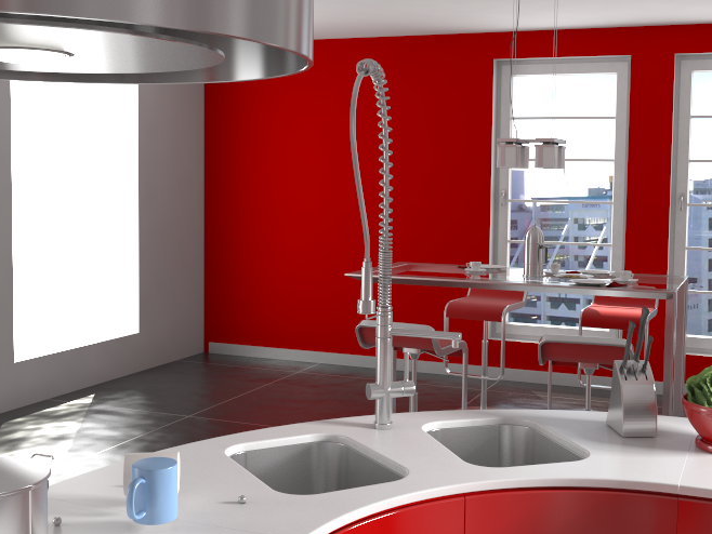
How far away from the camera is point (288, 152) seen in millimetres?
7793

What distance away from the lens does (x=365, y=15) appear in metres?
6.43

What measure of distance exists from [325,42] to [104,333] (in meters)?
2.83

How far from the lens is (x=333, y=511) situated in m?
1.85

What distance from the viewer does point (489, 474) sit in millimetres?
2084

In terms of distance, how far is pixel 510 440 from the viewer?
8.46ft

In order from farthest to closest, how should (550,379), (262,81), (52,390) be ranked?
(262,81) → (52,390) → (550,379)

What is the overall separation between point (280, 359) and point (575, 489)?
5.99m

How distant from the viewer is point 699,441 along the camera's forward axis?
228cm

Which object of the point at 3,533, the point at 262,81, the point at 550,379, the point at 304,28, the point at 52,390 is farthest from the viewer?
the point at 262,81

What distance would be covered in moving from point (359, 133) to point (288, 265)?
1.24 metres

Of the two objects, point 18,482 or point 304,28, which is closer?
point 304,28

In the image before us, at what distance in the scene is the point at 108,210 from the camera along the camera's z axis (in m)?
7.44

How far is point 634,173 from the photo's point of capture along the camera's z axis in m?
6.71

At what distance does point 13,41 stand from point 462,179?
6339mm

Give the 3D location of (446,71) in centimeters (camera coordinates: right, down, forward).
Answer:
(68, -148, 721)

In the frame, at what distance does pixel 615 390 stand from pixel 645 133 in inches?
182

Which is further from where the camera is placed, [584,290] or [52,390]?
[52,390]

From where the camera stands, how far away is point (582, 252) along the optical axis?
23.1ft

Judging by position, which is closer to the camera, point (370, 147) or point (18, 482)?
point (18, 482)

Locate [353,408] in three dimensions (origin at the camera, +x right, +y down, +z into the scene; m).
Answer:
(-0.02, 0.93, 6.33)

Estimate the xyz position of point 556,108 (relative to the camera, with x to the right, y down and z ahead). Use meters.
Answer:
(1.49, -1.17, 7.02)

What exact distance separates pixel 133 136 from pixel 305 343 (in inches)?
83.6
